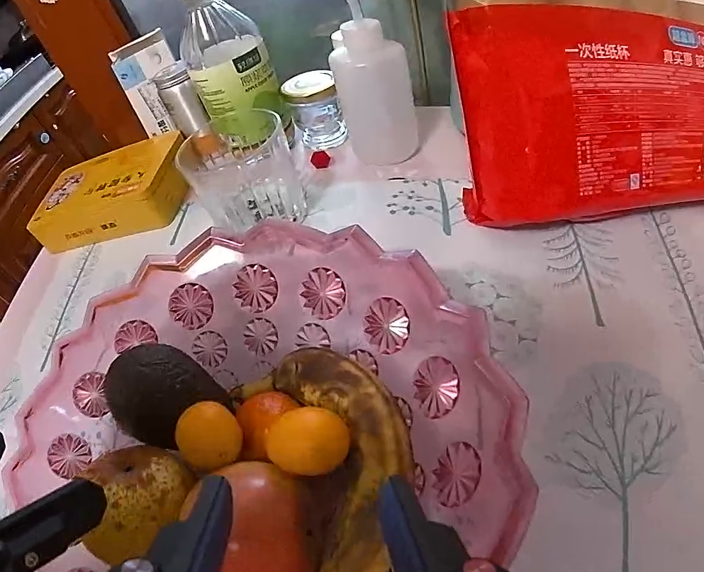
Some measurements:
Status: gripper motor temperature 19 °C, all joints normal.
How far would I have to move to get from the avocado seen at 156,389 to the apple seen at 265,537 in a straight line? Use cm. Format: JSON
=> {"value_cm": 9.8}
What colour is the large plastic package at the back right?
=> Bright red
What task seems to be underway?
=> The gripper seems to be about to pick up or place a piece of fruit at the bowl.
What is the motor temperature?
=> 19 °C
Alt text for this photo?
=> A gripper reaches over a bowl of mixed fruit on a table with a tree-patterned cloth.
